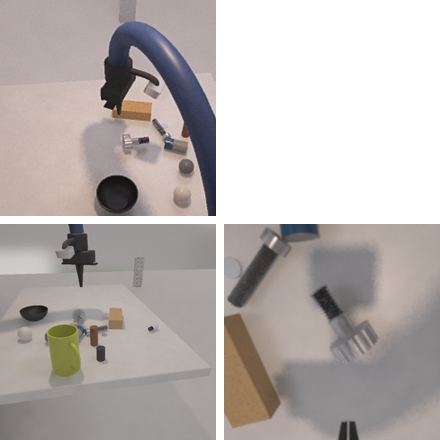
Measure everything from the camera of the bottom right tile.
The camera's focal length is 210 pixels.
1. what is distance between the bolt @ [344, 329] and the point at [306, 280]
That's roughly 69 mm.
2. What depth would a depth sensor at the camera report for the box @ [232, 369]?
Approximately 224 mm.
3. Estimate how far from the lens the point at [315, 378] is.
Approximately 254 mm.
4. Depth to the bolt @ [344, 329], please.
The camera is 204 mm from the bolt @ [344, 329].
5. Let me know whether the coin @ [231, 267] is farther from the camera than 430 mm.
no
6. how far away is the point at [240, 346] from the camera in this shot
227 mm.
